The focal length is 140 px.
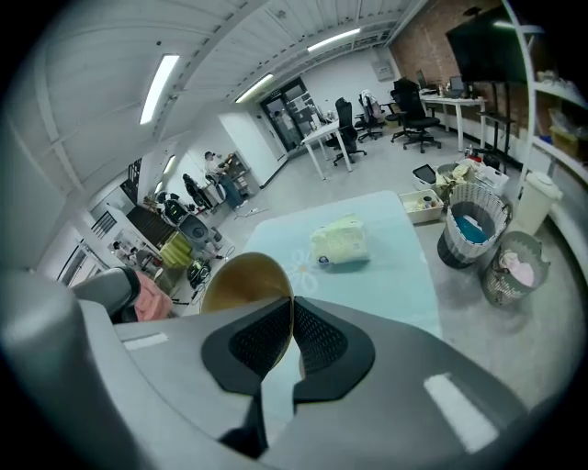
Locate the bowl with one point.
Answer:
(238, 281)

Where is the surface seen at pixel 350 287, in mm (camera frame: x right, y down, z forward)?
(117, 127, 272)

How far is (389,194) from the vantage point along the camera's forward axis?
0.398 metres

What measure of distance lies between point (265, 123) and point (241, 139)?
6.046 ft

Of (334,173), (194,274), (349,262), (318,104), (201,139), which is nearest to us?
(349,262)

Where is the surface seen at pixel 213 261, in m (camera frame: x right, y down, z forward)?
(-1.396, 0.553, 2.111)

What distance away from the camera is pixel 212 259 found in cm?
216.9

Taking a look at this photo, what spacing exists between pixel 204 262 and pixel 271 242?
1961 mm

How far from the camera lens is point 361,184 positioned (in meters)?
1.713

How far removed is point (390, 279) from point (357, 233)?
11.8cm

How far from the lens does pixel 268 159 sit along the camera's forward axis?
4150 millimetres

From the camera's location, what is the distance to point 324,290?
29.6 cm

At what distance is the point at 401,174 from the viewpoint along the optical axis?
1.440 m

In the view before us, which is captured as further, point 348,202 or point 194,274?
point 194,274

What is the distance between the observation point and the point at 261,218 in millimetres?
2441

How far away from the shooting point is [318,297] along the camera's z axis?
0.291 meters

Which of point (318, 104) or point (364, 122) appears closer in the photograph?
point (364, 122)

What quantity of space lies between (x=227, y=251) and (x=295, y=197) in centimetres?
148.1
